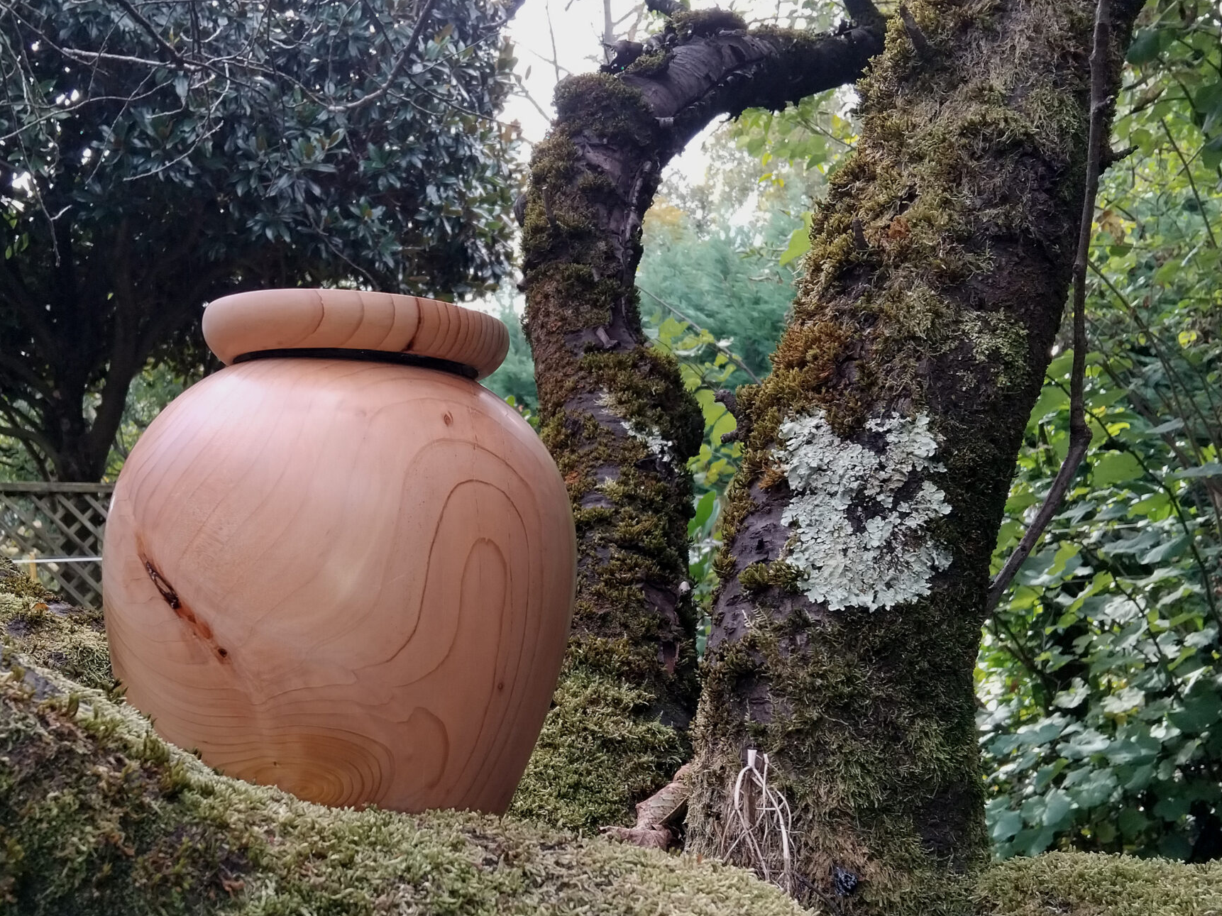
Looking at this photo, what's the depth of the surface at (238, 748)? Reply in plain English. Measured from the camera, the surface at (238, 748) is 57.7 cm away.
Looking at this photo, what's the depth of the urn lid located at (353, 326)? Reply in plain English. Measured from the camera, the urn lid located at (353, 326) is 62.5 cm away.
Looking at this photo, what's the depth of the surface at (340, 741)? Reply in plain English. Measured from the camera, the surface at (340, 741) is 56.9 cm away.
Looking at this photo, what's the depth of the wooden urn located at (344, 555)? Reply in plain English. Measured from the camera, the wooden urn located at (344, 555) is 56.0 cm away.
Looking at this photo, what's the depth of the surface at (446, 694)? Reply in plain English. Measured from the camera, the surface at (446, 694) is 57.6 cm away.
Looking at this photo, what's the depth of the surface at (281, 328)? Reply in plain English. Measured from the camera, the surface at (281, 328) is 63.0 cm away.
